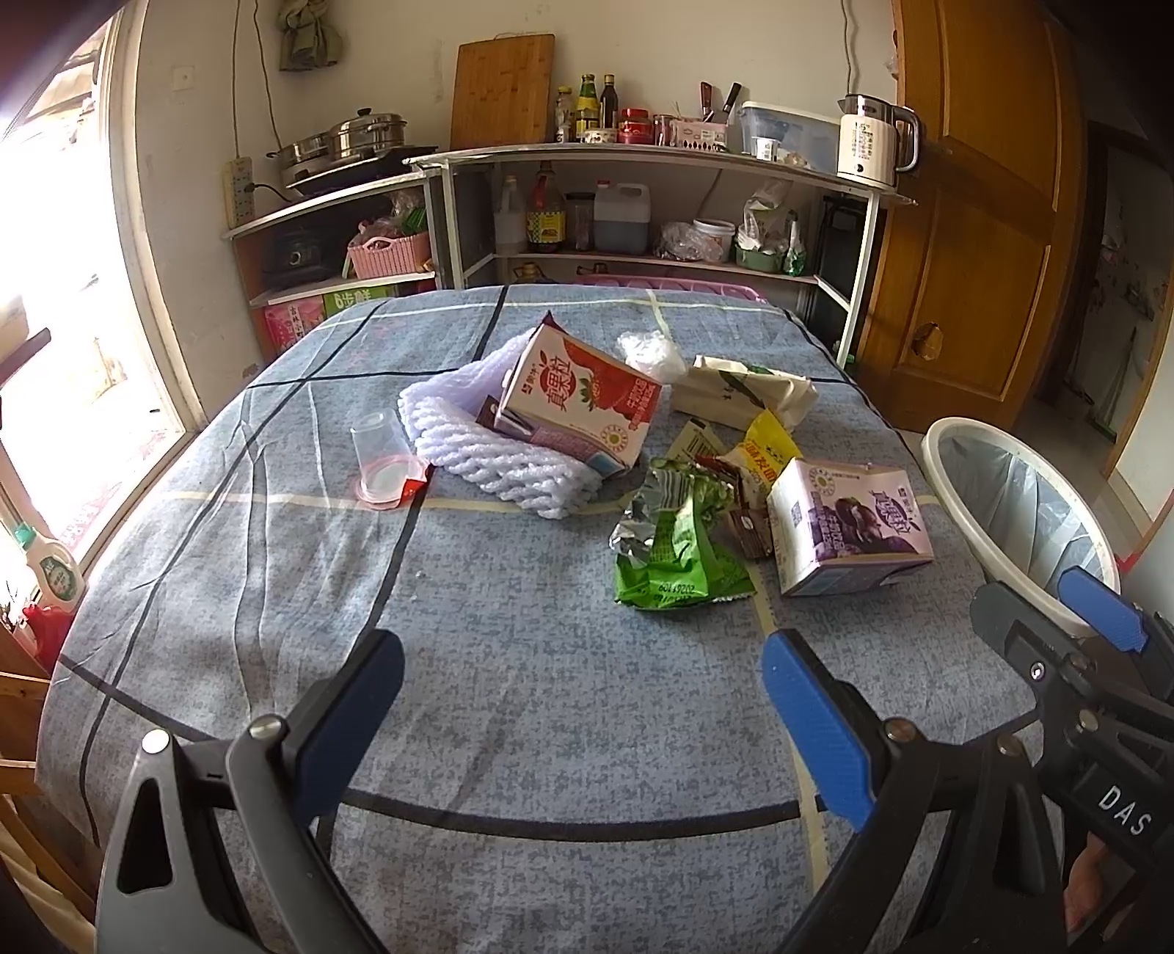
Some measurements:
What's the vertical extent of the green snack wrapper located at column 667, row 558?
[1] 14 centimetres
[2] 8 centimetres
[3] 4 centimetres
[3] 4 centimetres
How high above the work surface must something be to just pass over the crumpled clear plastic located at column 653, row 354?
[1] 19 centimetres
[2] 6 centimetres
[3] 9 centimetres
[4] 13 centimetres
[2] 6 centimetres
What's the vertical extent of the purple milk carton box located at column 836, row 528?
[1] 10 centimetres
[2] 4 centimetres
[2] 4 centimetres
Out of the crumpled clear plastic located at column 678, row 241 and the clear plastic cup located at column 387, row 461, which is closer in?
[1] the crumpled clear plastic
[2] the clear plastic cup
[2] the clear plastic cup
